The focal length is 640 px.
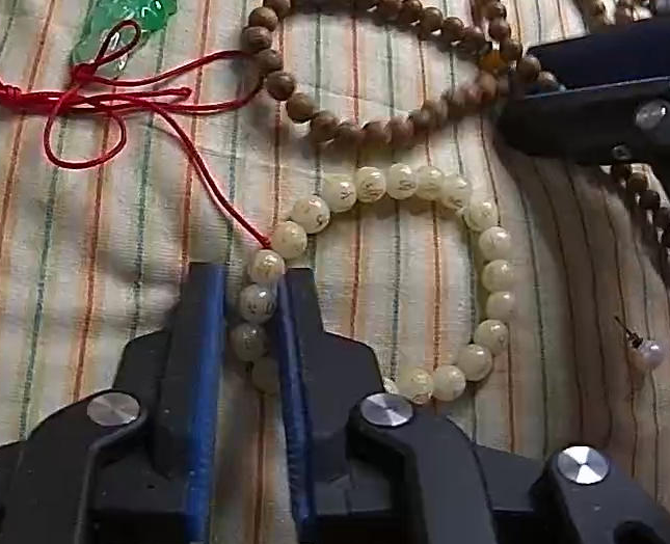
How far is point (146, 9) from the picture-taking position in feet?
0.42

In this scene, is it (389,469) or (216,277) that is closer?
(389,469)

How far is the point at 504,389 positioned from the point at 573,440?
2.4 centimetres

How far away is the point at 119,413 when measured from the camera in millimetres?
81

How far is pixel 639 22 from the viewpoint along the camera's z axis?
0.460ft

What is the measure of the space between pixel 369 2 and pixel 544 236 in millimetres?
73

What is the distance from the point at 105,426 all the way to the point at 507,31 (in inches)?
5.63

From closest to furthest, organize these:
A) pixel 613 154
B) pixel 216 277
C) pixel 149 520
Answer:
pixel 149 520 < pixel 216 277 < pixel 613 154

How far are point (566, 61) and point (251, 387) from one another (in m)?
0.12

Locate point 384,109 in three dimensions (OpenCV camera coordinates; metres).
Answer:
(0.012, -0.038, 0.146)

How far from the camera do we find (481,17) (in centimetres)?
16.6

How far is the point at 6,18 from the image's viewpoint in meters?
0.12

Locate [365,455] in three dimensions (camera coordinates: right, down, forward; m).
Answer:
(0.005, 0.025, 0.085)

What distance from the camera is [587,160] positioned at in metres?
0.15

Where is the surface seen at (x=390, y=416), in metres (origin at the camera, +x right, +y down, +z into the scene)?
(0.008, 0.020, 0.087)

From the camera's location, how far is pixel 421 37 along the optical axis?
15.5 centimetres

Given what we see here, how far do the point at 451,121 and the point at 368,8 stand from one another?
3.6cm

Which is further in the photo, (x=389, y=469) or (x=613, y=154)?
(x=613, y=154)

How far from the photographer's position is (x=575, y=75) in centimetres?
15.7

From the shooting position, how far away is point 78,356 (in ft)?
0.36

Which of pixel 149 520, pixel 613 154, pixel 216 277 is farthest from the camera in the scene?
pixel 613 154

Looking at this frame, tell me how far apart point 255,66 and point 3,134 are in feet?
0.19

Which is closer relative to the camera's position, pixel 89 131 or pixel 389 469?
pixel 389 469
